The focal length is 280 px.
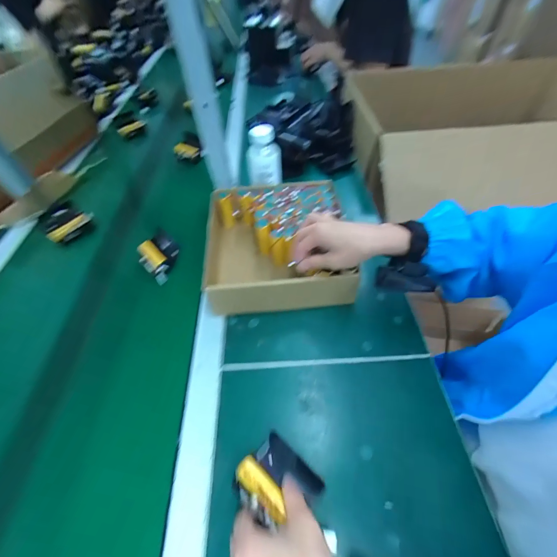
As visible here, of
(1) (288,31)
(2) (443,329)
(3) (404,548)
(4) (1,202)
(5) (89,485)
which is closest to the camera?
(3) (404,548)

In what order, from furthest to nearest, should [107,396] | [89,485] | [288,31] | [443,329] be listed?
[288,31] > [443,329] > [107,396] > [89,485]

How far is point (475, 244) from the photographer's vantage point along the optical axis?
1.136 ft

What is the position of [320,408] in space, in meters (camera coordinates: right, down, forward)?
(0.055, 0.171, 0.373)

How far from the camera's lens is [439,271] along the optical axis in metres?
0.363

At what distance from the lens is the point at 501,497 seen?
0.938 ft

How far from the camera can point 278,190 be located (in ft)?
1.762

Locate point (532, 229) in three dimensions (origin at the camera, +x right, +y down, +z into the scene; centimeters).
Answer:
(27.6, -5.4, 30.8)

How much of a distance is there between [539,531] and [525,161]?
71.0cm

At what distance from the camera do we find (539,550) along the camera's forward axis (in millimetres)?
238

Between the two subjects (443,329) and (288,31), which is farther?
(288,31)

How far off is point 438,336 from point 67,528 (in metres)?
1.153

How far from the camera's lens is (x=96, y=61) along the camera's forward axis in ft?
3.584

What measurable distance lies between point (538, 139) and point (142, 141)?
1046 mm

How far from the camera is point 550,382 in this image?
0.204 metres

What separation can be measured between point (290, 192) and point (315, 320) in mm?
243

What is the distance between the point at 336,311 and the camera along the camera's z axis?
454 mm

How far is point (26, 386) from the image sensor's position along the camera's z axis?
425mm

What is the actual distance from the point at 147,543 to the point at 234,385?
0.217 metres

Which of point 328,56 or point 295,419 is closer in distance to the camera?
point 295,419

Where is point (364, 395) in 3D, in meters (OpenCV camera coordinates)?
(0.116, 0.157, 0.381)

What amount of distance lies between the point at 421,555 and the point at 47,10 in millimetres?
2157

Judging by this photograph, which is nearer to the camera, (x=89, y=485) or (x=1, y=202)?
(x=89, y=485)
